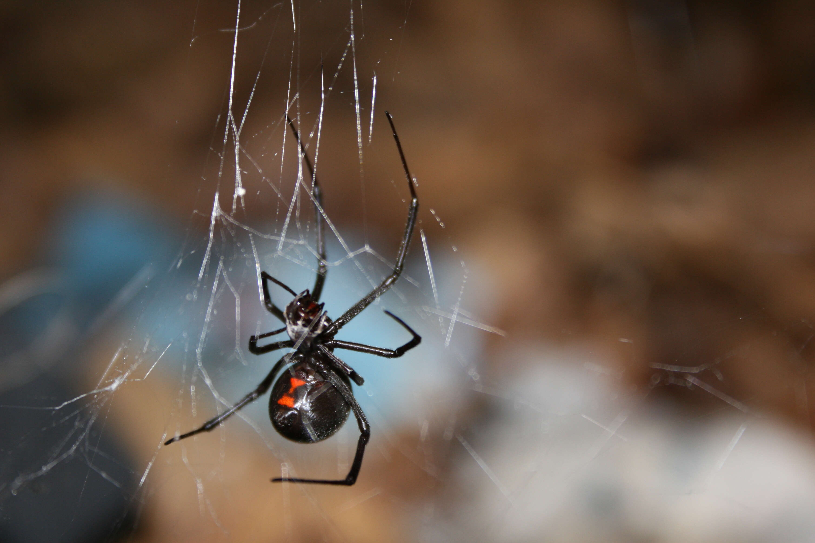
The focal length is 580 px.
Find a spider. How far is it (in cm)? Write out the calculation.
Pixel: (315, 346)
Endpoints: (282, 479), (386, 111)
Span in pixels = sqrt((386 - 282)**2 + (479 - 111)**2) = 382 px
Actual span ~ 3.2 cm
Distance = focal length * actual span / span in pixels = 580 * 3.2 / 382 = 4.9 cm
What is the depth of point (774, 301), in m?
0.070
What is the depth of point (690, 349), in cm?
7.1
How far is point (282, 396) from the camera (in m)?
0.047
